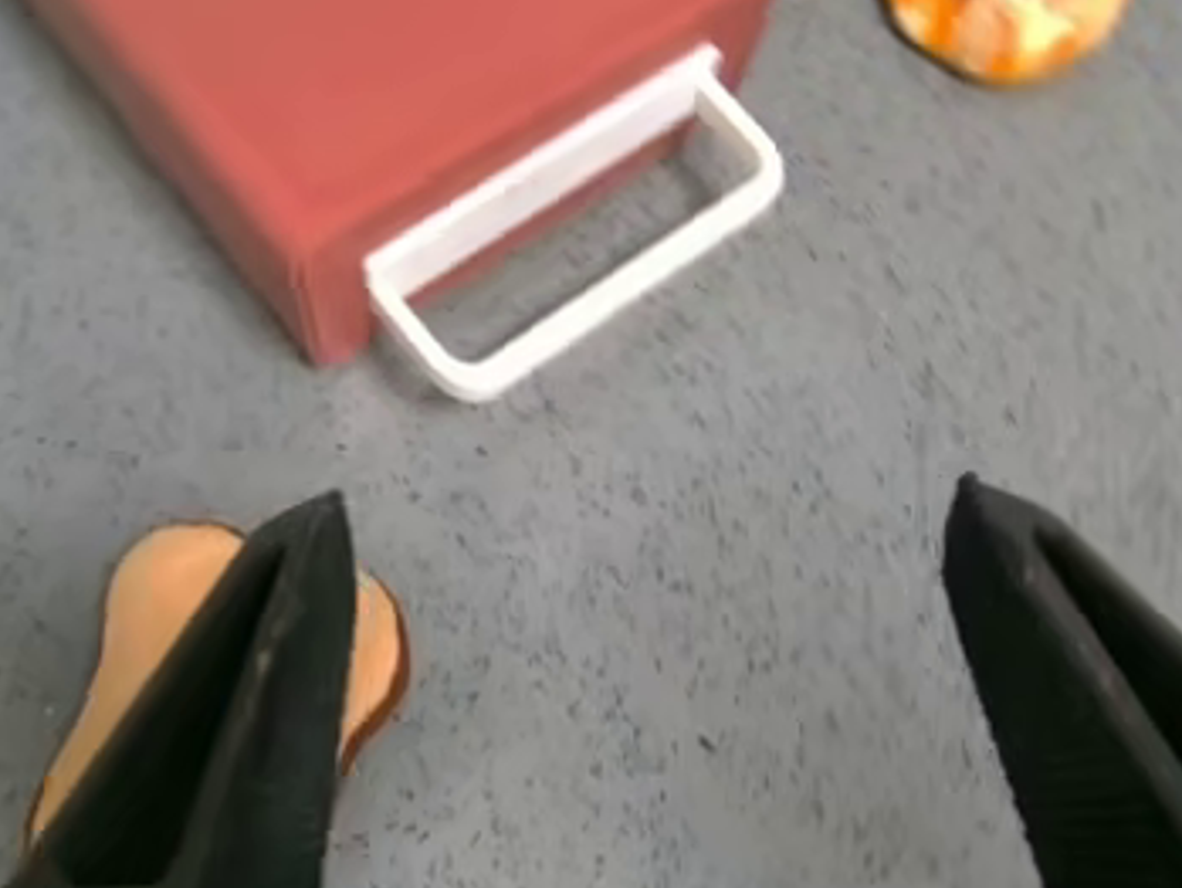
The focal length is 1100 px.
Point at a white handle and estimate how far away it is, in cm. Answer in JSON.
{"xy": [679, 96], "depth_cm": 38.2}
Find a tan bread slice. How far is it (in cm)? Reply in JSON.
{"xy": [167, 571], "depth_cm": 34.2}
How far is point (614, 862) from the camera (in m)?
0.355
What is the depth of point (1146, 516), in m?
0.410
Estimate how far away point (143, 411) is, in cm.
38.0
